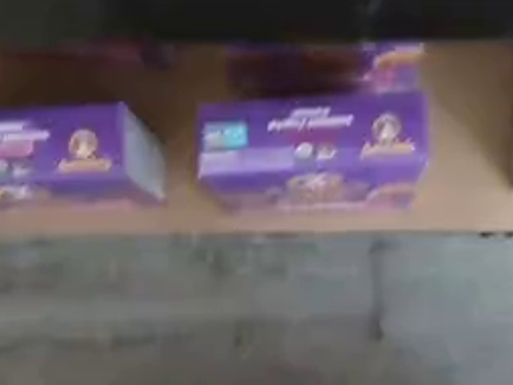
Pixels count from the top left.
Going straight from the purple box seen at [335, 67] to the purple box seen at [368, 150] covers 5.7 inches.
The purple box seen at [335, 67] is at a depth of 33.8 inches.
